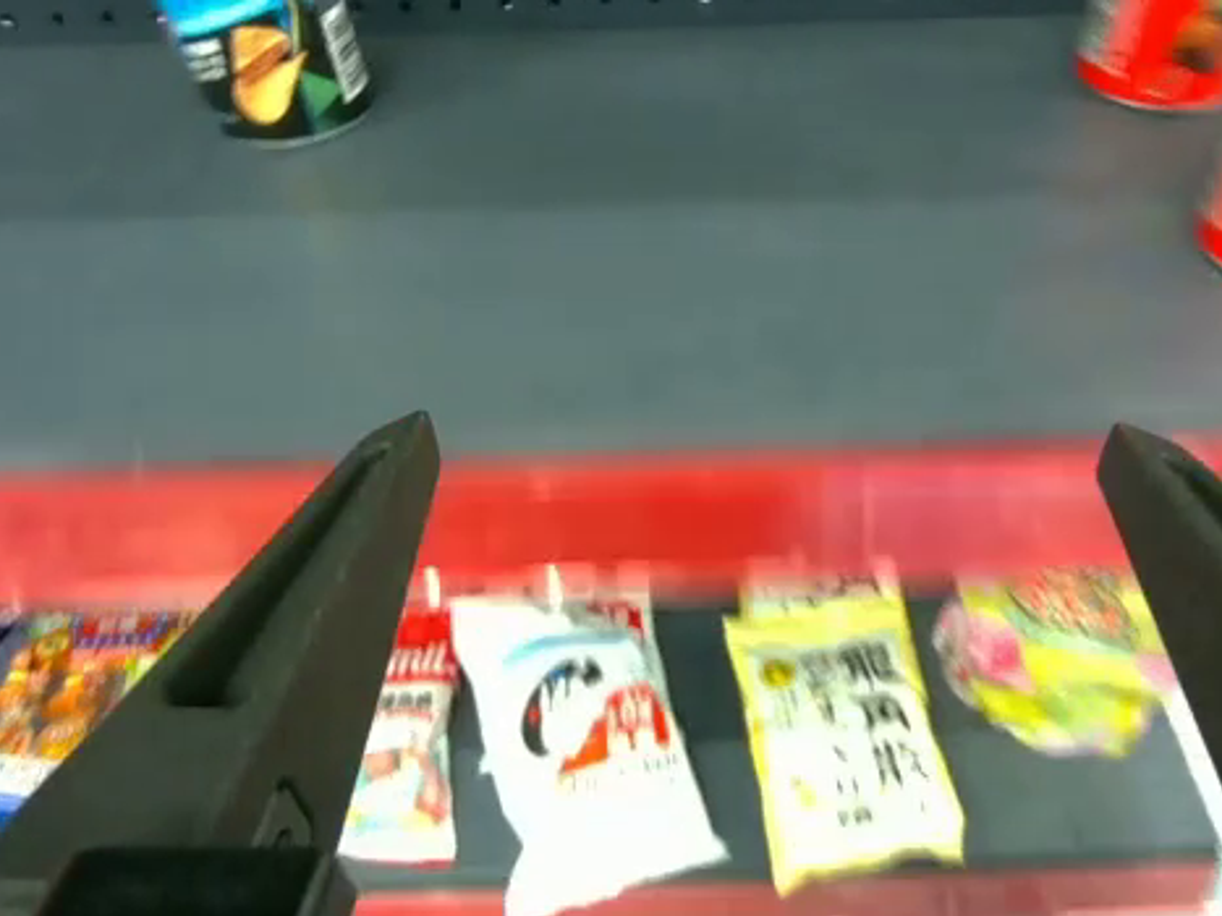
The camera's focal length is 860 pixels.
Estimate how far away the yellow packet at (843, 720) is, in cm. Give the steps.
Real size ≈ 17.7 cm
Opposite edges: (822, 609), (873, 871)
Size in the image = √((873 - 822)² + (871 - 609)²) = 267 px
Depth = focal length × real size / size in the image = 860 × 17.7 / 267 = 57.0 cm
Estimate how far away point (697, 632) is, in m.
0.629
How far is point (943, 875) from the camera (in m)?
0.525
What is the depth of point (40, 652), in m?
0.587
